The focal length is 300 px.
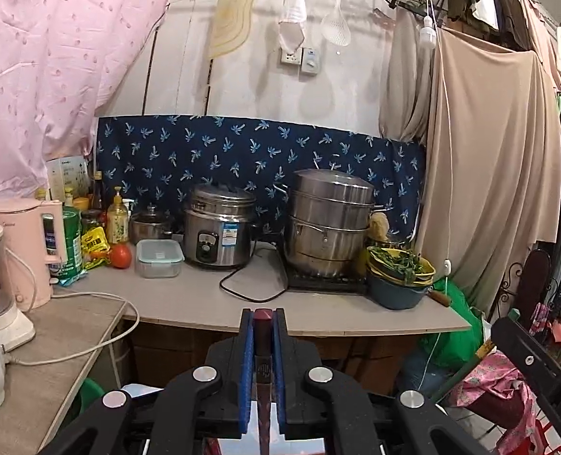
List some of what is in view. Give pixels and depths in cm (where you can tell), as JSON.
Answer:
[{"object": "rice cooker", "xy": [217, 226], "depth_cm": 92.3}, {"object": "dark red chopstick", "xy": [263, 408]}, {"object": "counter", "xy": [190, 298], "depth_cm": 77.2}]

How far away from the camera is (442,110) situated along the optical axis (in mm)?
1061

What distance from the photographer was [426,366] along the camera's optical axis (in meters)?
0.974

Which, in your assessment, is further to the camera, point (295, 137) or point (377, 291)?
point (295, 137)

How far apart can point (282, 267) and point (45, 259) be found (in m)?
0.792

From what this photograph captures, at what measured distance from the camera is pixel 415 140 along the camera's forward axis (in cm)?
125.0

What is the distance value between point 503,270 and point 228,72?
5.193 ft

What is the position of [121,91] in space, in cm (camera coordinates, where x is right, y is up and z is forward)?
(-70.2, 62.3, 108.8)

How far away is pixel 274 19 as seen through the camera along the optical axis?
3.659ft

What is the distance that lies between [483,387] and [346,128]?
4.212 ft

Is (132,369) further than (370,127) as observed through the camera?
No

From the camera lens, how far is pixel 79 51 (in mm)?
705

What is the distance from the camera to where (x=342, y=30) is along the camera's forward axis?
0.986m

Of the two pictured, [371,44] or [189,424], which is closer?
[189,424]

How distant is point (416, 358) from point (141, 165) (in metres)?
1.385

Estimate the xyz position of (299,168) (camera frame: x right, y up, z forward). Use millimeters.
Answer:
(80, 244, 1198)

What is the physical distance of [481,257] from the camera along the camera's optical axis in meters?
1.223

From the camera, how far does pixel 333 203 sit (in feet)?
2.843
